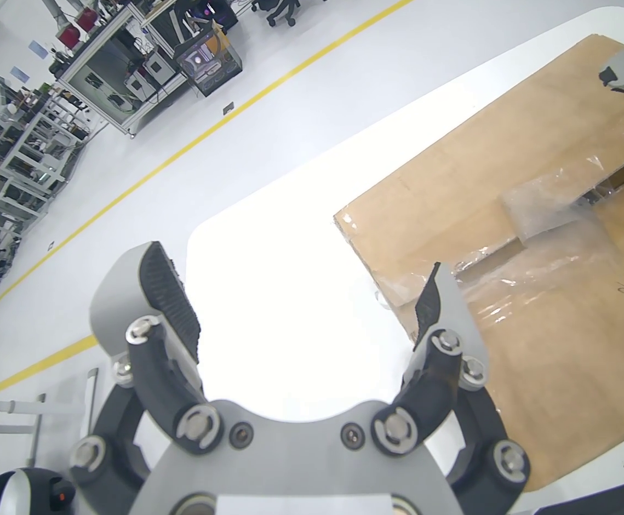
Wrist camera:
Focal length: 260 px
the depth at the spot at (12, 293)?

Approx. 2.83 metres.

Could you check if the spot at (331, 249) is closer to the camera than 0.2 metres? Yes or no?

No.

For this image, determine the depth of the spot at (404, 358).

Approx. 0.34 metres.

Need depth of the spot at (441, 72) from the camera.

Approx. 1.34 metres.

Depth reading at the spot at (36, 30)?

Approx. 3.87 metres.

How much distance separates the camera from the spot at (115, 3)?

Approx. 2.17 metres.

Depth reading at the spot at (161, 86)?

Approx. 2.63 metres.

